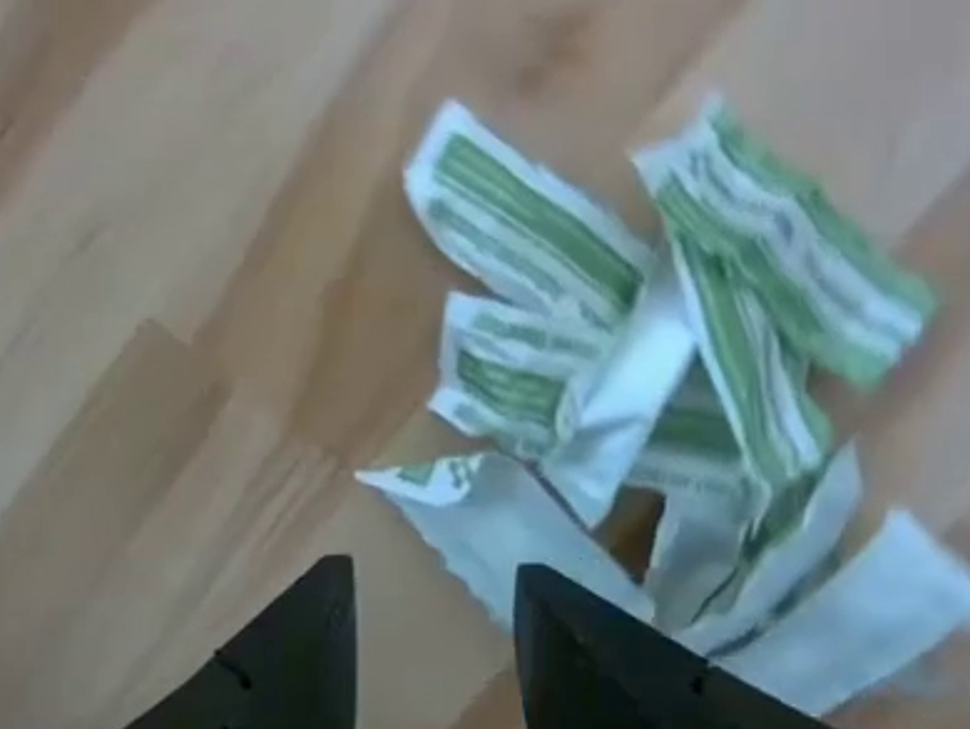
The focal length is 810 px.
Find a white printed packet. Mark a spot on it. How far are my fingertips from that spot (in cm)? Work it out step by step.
Where the fingertips would meet: pixel (444, 596), depth ~ 11.0 cm
White printed packet: pixel (516, 225), depth ~ 12.4 cm
Ahead = object depth - fingertip depth = 12.4 - 11.0 = 1.4 cm
Right of the fingertips ~ 1.2 cm
Down from the fingertips ~ -5.5 cm
Distance = sqrt(ahead**2 + right**2 + down**2) = sqrt(1.4**2 + 1.2**2 + (-5.5)**2) = 5.8 cm
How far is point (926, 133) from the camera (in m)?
0.124
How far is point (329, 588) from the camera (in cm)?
9.7
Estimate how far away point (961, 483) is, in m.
0.141
